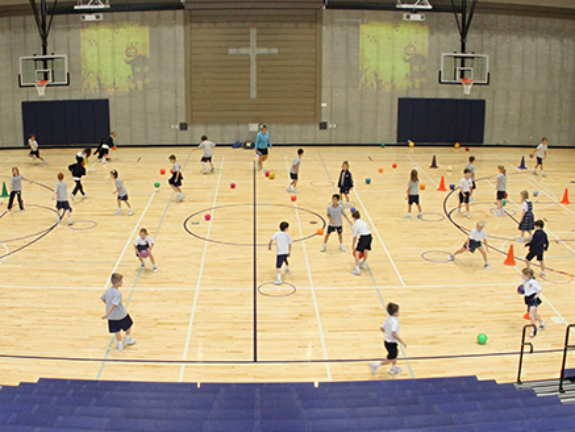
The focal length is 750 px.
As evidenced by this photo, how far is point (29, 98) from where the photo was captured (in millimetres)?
31243

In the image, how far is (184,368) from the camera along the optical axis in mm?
12963

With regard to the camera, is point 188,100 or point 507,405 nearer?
point 507,405

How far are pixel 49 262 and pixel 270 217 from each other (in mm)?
6408

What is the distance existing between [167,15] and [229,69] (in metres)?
3.34

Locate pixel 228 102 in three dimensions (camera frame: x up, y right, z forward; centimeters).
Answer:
(480, -251, 3156)

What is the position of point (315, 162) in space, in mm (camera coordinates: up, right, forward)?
(2047, 1042, 28861)

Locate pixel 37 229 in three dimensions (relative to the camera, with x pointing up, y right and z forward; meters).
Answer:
(-0.38, -6.86, 20.42)

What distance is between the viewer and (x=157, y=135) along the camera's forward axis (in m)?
31.7

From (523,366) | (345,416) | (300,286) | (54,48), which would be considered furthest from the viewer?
(54,48)

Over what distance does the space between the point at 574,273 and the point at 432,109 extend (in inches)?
614

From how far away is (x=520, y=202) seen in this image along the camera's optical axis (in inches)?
934

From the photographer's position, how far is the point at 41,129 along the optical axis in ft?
103

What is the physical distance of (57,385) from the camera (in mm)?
11176

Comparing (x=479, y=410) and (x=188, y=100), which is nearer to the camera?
(x=479, y=410)

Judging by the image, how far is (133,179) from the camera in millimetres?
25956

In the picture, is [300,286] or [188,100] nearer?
[300,286]

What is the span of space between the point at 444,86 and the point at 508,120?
3226mm

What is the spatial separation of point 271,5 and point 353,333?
19.4 metres

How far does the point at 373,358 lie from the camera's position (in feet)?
43.8

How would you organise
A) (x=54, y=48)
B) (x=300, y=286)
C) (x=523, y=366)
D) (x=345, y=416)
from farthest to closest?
(x=54, y=48) > (x=300, y=286) > (x=523, y=366) > (x=345, y=416)

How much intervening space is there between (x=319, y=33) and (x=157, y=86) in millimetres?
7088

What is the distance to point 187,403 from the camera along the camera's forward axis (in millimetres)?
10310
